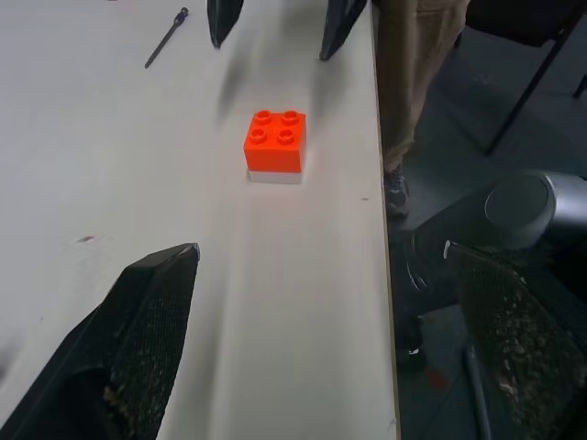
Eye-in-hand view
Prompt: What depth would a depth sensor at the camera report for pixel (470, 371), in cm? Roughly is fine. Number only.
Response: 81

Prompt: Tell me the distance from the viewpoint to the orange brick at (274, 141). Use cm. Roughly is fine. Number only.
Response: 19

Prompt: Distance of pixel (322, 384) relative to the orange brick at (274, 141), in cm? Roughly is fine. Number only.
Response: 12

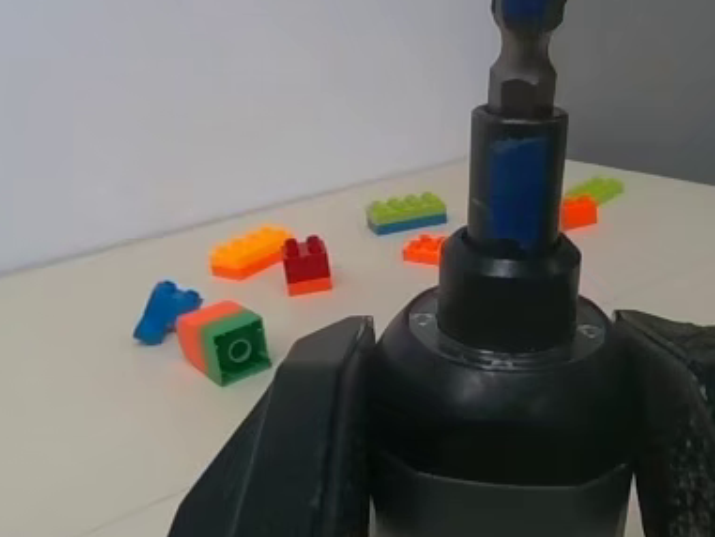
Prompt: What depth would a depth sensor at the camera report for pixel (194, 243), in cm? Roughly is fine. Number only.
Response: 66

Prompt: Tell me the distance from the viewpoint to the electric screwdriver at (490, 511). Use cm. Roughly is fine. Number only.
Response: 8

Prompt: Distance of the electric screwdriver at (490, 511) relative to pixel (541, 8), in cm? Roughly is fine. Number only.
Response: 5

